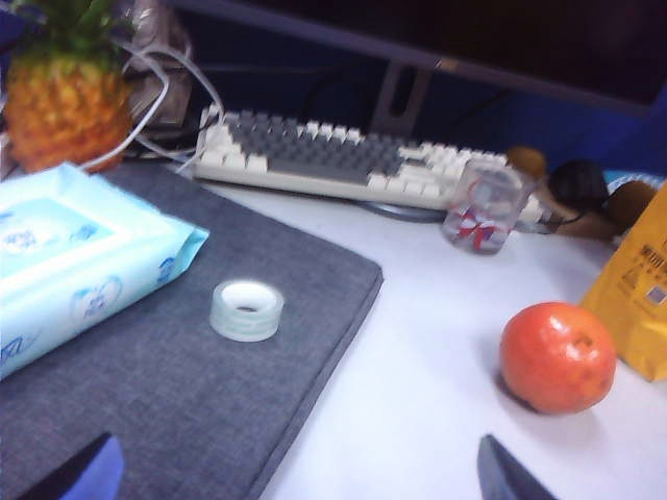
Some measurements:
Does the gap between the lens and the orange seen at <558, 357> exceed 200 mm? yes
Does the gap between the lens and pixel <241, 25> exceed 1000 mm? no
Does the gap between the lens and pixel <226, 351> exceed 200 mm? yes
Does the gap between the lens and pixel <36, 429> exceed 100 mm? yes
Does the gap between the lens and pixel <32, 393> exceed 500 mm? no
